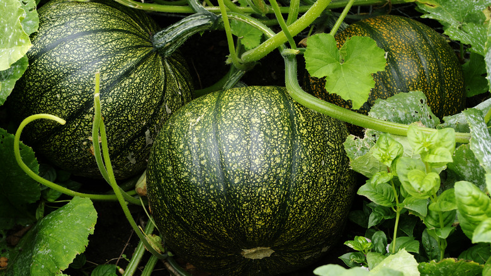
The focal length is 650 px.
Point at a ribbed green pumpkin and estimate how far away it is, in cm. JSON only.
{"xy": [248, 183], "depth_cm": 78.0}
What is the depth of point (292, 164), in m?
0.79
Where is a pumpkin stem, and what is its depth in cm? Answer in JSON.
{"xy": [183, 32], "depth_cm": 91.2}
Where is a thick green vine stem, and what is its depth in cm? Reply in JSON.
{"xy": [344, 111], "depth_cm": 78.6}
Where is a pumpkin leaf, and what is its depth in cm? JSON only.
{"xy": [345, 65], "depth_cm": 76.8}
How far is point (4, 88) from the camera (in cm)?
84.3
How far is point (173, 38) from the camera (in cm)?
91.2
